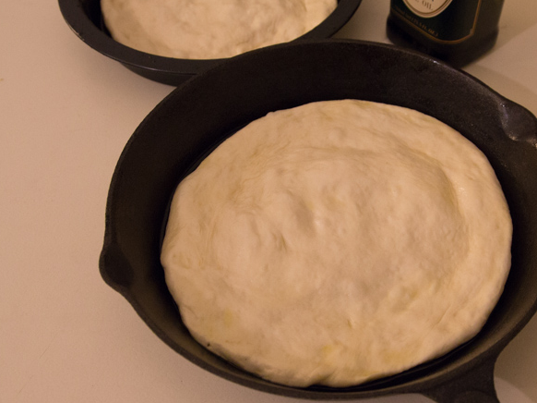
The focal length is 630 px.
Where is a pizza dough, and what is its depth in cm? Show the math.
Position in the image: (339, 242)
Edge pixels: (164, 267), (510, 220)
Size in pixels = √((510 − 164)² + (267 − 220)²) = 349 px
Actual size ≈ 20.5 cm
Distance from the camera = focal length × actual size / size in pixels = 630 × 20.5 / 349 = 37.0 cm
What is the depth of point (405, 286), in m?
0.359
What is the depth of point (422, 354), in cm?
33.5
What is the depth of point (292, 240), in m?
0.364
